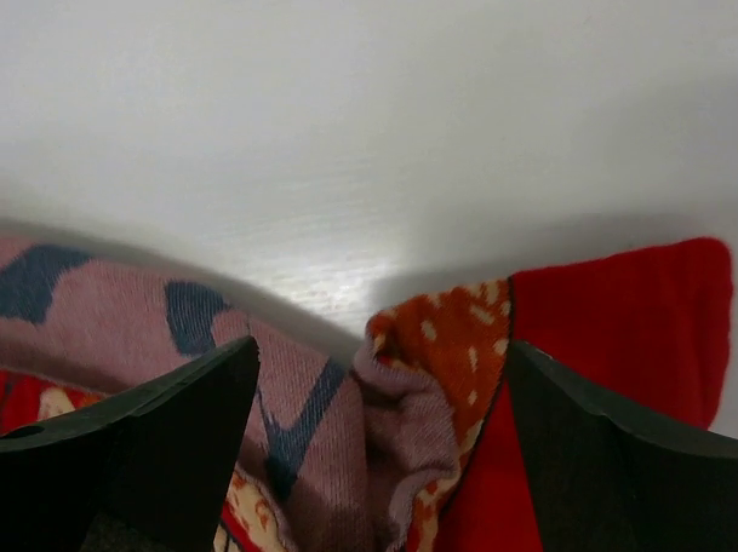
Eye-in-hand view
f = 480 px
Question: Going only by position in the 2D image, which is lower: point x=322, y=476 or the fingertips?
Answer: point x=322, y=476

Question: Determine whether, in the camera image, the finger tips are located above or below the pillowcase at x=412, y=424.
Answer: above

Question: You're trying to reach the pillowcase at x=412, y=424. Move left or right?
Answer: right

